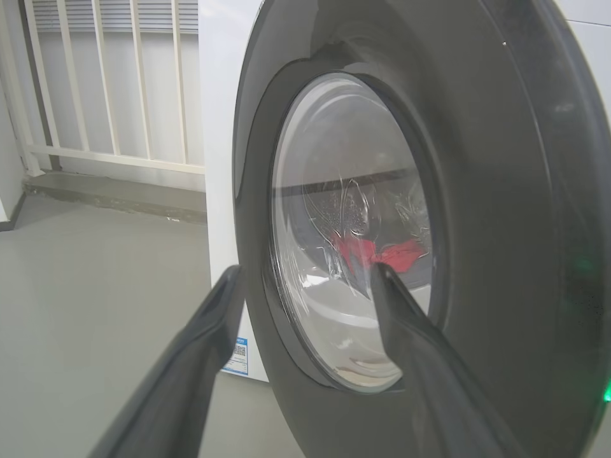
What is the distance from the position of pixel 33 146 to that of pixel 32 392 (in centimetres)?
165.0

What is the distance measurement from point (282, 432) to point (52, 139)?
1.922 meters

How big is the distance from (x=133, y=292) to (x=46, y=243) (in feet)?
1.922

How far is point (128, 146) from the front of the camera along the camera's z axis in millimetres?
1595

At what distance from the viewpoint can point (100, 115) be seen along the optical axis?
5.110ft

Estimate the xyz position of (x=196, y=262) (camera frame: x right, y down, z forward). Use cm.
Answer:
(-40.8, 12.8, 117.1)

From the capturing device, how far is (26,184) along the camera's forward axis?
1687 millimetres

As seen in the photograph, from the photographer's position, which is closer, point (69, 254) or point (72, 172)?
point (69, 254)

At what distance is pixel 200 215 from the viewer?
1.459m

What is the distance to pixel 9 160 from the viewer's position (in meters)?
1.510

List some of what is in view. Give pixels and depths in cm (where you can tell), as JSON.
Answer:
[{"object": "clothes", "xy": [379, 252]}, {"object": "door", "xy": [512, 189]}, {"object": "white railing", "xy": [105, 83], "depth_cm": 144.8}]

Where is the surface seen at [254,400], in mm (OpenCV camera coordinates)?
(-110, 376, 660)

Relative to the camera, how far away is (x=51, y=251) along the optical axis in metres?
1.184

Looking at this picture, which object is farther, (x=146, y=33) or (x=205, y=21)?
(x=146, y=33)

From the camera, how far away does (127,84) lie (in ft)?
4.831

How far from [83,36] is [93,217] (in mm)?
836

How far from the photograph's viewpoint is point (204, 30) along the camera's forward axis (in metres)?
0.437

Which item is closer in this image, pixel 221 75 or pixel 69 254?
pixel 221 75
